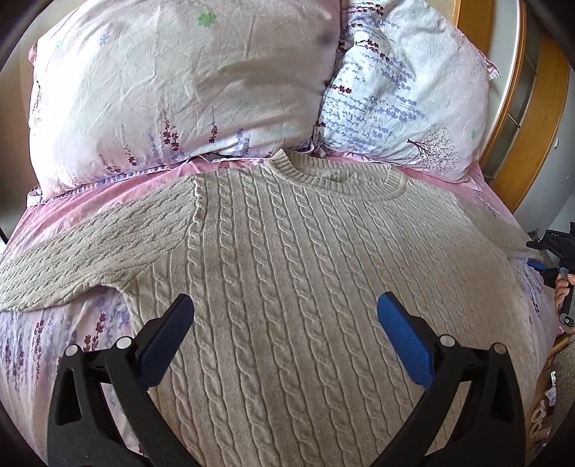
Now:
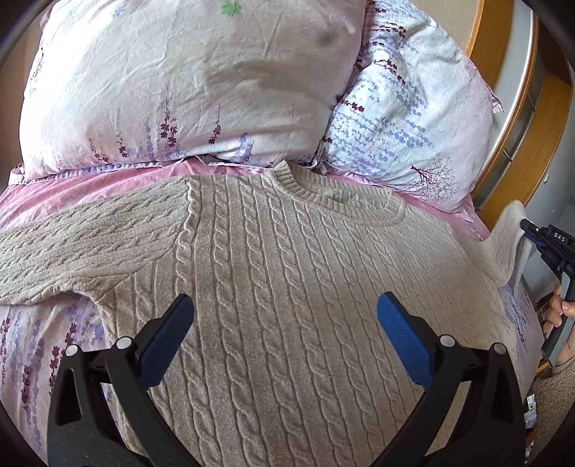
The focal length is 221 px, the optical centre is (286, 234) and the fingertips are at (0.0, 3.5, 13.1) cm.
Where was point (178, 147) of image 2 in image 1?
[181, 150]
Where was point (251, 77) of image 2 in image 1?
[237, 78]
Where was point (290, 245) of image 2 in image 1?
[289, 226]
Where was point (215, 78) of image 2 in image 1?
[204, 85]
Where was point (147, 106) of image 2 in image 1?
[148, 118]
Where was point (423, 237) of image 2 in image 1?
[425, 208]
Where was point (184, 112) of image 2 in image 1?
[182, 119]
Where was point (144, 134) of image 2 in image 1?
[149, 143]
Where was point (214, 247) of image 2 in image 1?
[220, 233]
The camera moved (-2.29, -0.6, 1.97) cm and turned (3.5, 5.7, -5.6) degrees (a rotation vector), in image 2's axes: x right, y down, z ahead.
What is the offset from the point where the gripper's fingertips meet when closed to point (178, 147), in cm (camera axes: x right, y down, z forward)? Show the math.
Match in image 1: (181, 150)
Lens distortion: too large to triangulate
Depth by eye ≈ 23.2 cm
Right of the camera ≈ -13.2 cm
Down from the camera ≈ -10.7 cm
From the fingertips = (right, down, depth) − fingertips = (-13.2, -10.7, 23.2) − (0.0, 3.5, 13.1) = (-13.2, -14.2, 10.1) cm
Would closing now pinch that exact spot? no
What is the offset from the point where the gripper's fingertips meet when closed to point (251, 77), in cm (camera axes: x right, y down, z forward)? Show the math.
Match in image 1: (237, 78)
Lens distortion: noticeable, but triangulation still works here
With the camera's turn undone = (237, 78) rotated by (-3.5, -5.7, 5.6) degrees = (231, 89)
Parallax in x = 231 − 251 = -20 px
Pixels from centre = 231 − 286 = -55 px
Depth = (focal length × move right − pixels from centre × move ahead) ÷ parallax = (221 × (-2.29) − (-55) × 1.97) ÷ (-20) = (-506.09 − (-108.35)) ÷ (-20) = -397.74 ÷ (-20) = 19.9 cm
Right of the camera ≈ -3.9 cm
Down from the camera ≈ -17.6 cm
From the fingertips = (right, down, depth) − fingertips = (-3.9, -17.6, 19.9) − (0.0, 3.5, 13.1) = (-3.9, -21.1, 6.8) cm
Would closing now pinch that exact spot? no
